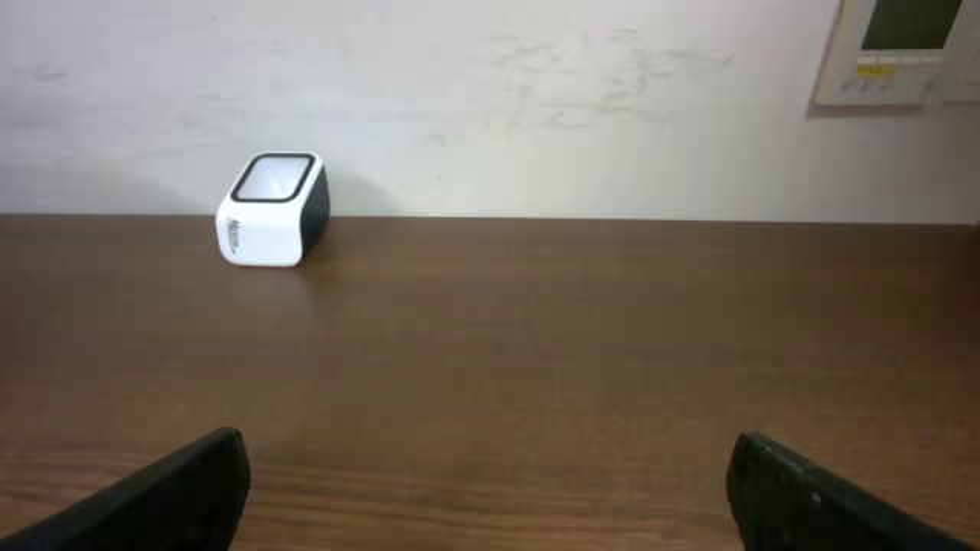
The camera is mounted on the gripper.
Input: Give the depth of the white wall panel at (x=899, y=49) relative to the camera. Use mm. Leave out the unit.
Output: 519
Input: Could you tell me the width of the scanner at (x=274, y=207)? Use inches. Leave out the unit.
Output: 4.7
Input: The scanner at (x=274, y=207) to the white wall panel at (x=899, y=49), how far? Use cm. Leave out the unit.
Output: 67.2
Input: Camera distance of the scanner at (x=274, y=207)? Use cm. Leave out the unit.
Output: 50.3
